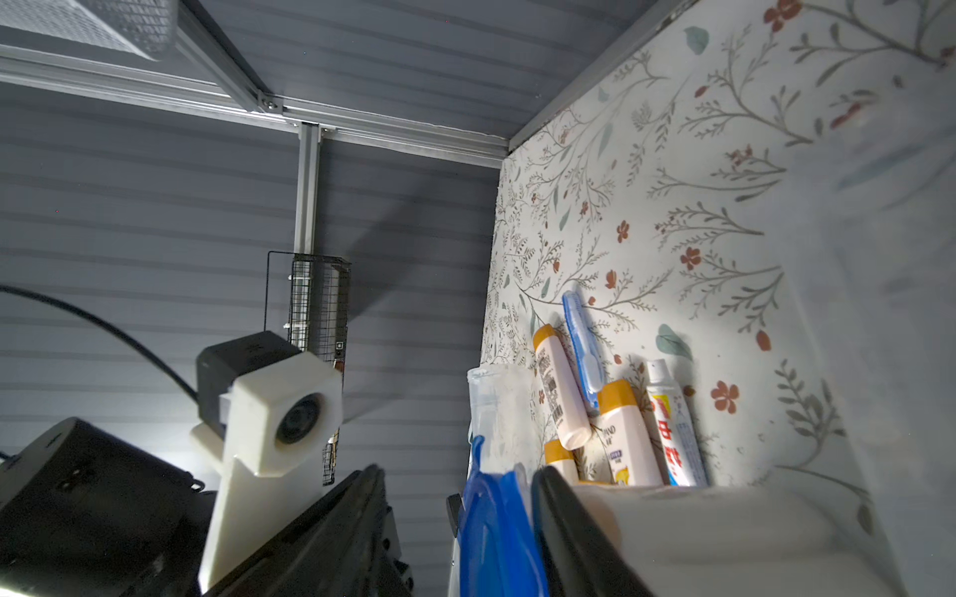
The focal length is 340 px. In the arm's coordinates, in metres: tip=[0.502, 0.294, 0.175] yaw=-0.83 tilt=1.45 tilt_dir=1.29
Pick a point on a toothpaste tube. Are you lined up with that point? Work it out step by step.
Toothpaste tube: at (678, 440)
Where the gripper would land if lowered vertically: (886, 495)
Offset right in the image ~ -0.076 m
Offset up in the image ~ 0.028 m
Image right, in the arm's axes = (cos(yaw), sin(yaw)) = (cos(-0.83), sin(-0.83)) = (0.675, -0.738)
Image up, in the arm's axes = (-sin(yaw), cos(yaw)) = (0.738, 0.675)
Move = offset right * image right + offset up * image up = -0.076 * (0.675, -0.738) + 0.028 * (0.738, 0.675) = (-0.031, 0.075) m
Target = tip + move = (0.502, 0.294) + (-0.031, 0.075) = (0.471, 0.369) m
Length of the move = sqrt((-0.031)**2 + 0.075**2) = 0.081 m
Lined up (within 0.02 m)? 0.081 >= 0.02, so no
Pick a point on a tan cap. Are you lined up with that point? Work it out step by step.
Tan cap: at (615, 396)
Where the gripper would land if lowered vertically: (886, 495)
Offset right in the image ~ -0.110 m
Offset up in the image ~ 0.061 m
Image right, in the arm's axes = (cos(yaw), sin(yaw)) = (cos(-0.83), sin(-0.83)) = (0.675, -0.738)
Image up, in the arm's axes = (-sin(yaw), cos(yaw)) = (0.738, 0.675)
Move = offset right * image right + offset up * image up = -0.110 * (0.675, -0.738) + 0.061 * (0.738, 0.675) = (-0.029, 0.122) m
Target = tip + move = (0.502, 0.294) + (-0.029, 0.122) = (0.473, 0.416) m
Length of the move = sqrt((-0.029)**2 + 0.122**2) = 0.125 m
Lined up (within 0.02 m)? 0.125 >= 0.02, so no
